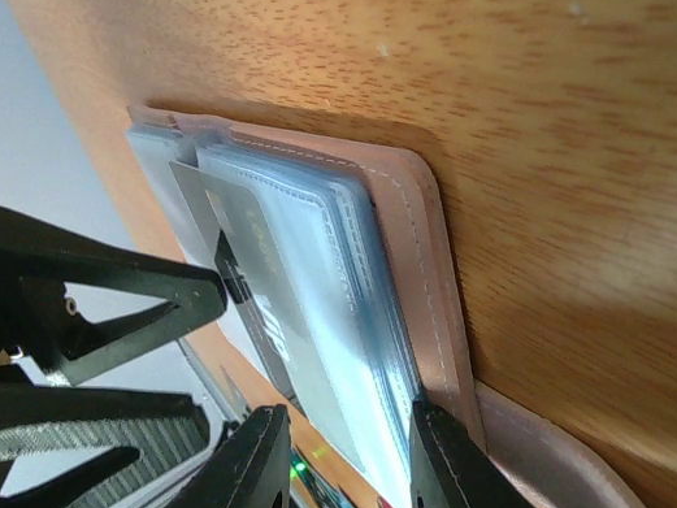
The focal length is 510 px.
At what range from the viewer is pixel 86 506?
0.404 ft

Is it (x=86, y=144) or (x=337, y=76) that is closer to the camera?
(x=337, y=76)

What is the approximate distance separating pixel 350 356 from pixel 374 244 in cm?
3.2

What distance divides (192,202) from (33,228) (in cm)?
5.5

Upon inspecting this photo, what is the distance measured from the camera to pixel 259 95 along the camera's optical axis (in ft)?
0.326

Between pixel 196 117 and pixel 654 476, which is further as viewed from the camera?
pixel 196 117

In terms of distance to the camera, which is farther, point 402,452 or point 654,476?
point 402,452

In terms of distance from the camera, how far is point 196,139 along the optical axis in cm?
12.1

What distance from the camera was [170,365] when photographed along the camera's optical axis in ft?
2.485

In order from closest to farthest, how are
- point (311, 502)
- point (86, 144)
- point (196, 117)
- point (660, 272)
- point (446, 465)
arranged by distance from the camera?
point (660, 272) < point (446, 465) < point (196, 117) < point (311, 502) < point (86, 144)

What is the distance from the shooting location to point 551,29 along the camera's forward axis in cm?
4.3

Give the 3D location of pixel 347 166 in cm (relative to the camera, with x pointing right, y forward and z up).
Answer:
(0.1, 7.5, 1.3)

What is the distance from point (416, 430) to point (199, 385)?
2.516 ft

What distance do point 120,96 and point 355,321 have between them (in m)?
0.175

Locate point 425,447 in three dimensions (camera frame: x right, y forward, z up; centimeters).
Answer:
(1.3, 7.9, -3.0)

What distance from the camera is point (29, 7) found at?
31.2 centimetres

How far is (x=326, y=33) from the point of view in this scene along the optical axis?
0.231 ft

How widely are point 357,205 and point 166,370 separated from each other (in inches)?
29.59

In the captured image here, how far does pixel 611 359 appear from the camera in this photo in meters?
0.056

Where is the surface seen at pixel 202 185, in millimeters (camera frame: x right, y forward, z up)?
(-34, 126, 17)

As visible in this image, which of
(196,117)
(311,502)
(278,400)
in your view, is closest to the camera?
(196,117)

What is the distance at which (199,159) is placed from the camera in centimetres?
11.9
